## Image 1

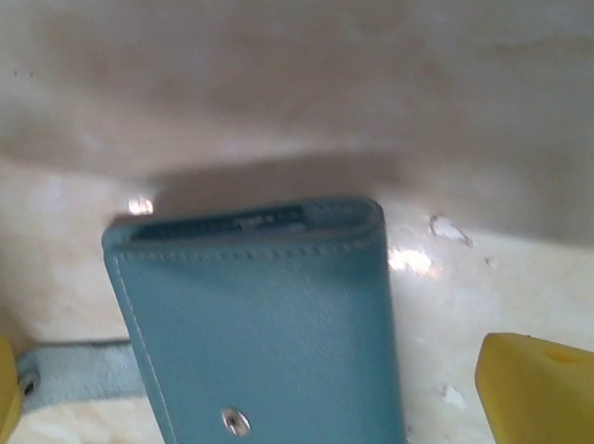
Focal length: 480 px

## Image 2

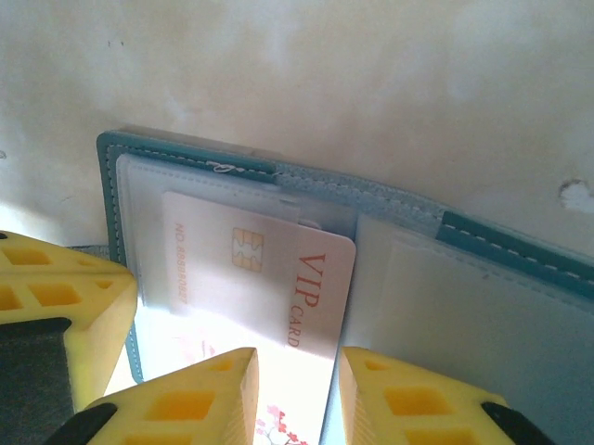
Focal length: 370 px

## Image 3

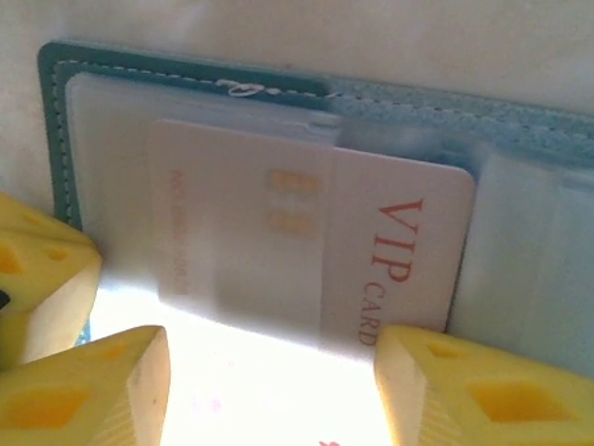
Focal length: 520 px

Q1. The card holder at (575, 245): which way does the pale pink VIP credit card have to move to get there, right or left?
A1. Right.

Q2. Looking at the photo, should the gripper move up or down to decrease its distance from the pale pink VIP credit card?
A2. Up.

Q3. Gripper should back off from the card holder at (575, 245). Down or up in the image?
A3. Down.

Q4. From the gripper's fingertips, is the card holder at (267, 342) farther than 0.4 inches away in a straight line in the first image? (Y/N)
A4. Y.

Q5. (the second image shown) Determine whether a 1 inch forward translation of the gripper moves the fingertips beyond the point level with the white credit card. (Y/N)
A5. Y.

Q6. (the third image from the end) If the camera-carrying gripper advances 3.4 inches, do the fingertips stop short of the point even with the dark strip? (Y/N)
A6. N.

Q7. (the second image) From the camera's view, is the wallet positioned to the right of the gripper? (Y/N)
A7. Y.

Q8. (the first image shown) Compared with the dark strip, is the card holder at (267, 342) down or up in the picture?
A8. Down.

